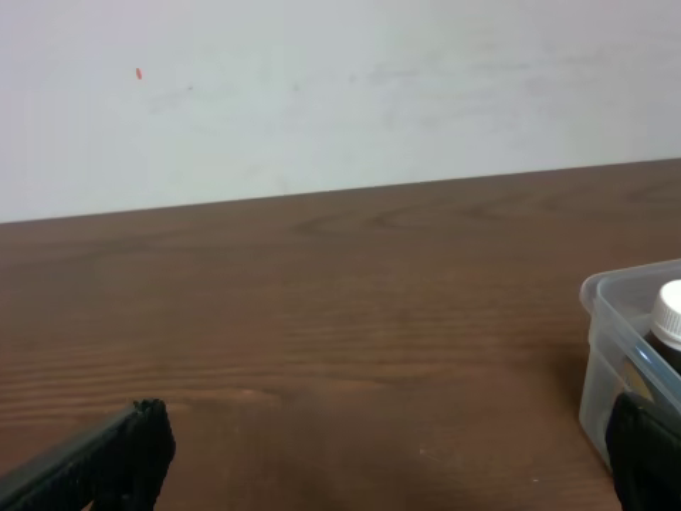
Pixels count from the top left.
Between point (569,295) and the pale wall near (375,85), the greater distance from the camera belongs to the pale wall near (375,85).
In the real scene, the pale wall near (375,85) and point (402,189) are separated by 5.3 inches, point to point.
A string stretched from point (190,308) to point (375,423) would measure 8.3 inches.
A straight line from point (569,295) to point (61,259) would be 20.7 inches long.
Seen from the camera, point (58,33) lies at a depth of 19.7 inches.
